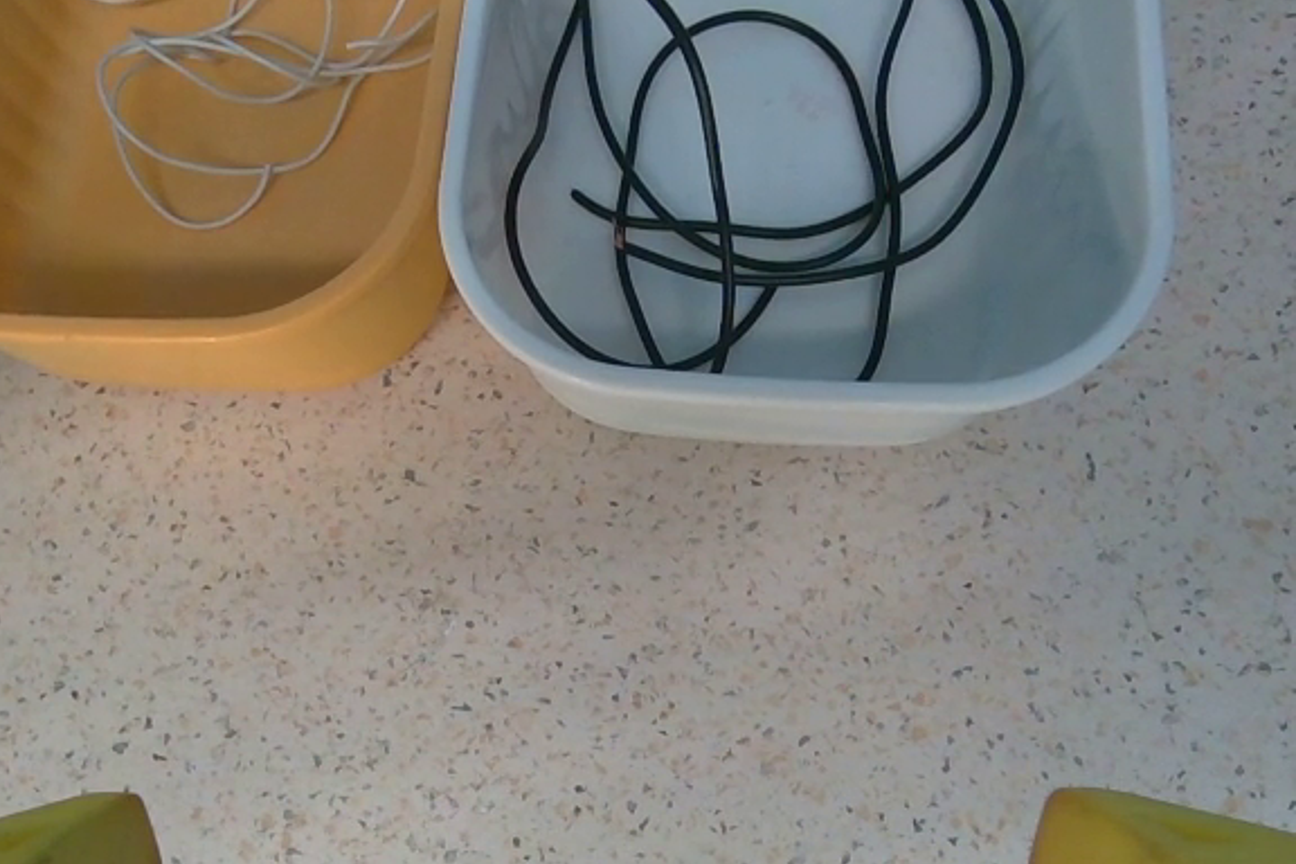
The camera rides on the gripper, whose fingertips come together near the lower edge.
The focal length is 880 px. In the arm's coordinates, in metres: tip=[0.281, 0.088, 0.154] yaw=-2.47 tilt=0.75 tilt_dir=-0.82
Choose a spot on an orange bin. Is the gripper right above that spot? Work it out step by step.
Orange bin: at (7, 235)
Going straight down, the gripper lands at: (631, 802)
Error right in the image ≈ -0.189 m
Error up in the image ≈ 0.168 m
Image right, in the arm's axes = (cos(yaw), sin(yaw)) = (cos(-2.47), sin(-2.47)) = (-0.783, -0.622)
Image up, in the arm's axes = (-sin(yaw), cos(yaw)) = (0.622, -0.783)
Move = error right · image right + error up · image up = -0.189 · (-0.783, -0.622) + 0.168 · (0.622, -0.783) = (0.252, -0.014) m
Goal = tip + move = (0.281, 0.088) + (0.252, -0.014) = (0.533, 0.074) m
Length of the move = √(0.252² + (-0.014)²) = 0.252 m
Lined up (within 0.02 m)? 0.252 ≥ 0.02, so no
